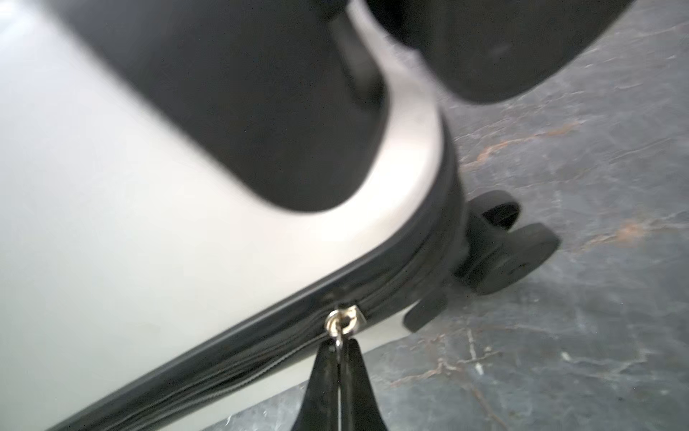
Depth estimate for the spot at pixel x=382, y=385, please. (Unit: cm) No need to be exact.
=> 17 cm
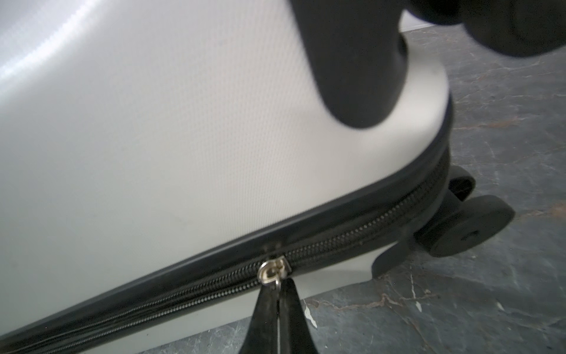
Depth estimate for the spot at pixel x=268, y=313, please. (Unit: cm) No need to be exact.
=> 7 cm
